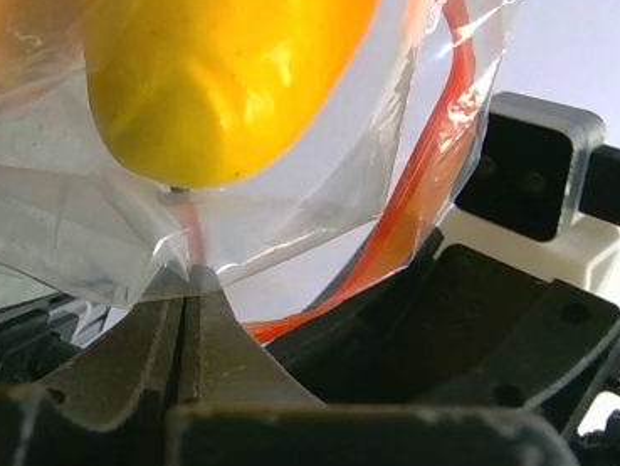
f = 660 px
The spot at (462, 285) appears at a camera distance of 22 centimetres.
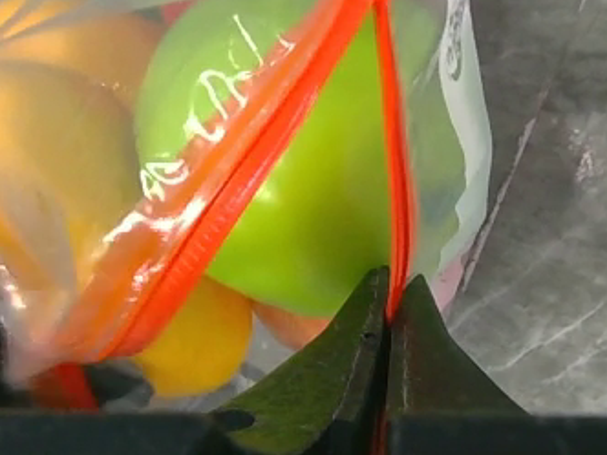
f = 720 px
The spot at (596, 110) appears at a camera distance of 26 centimetres.
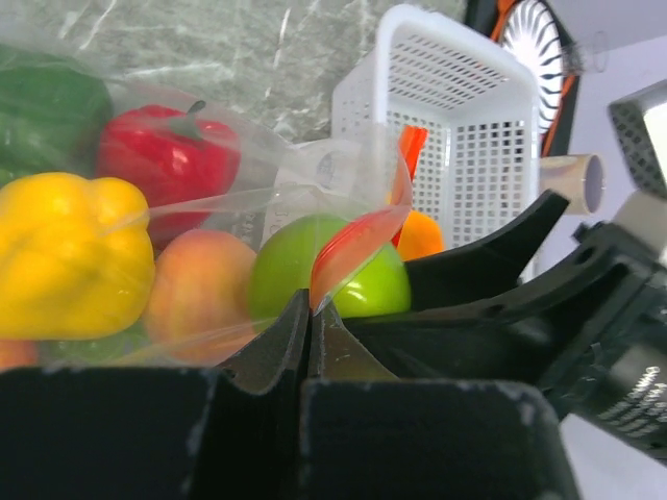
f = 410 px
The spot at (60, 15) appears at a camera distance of 26 centimetres.
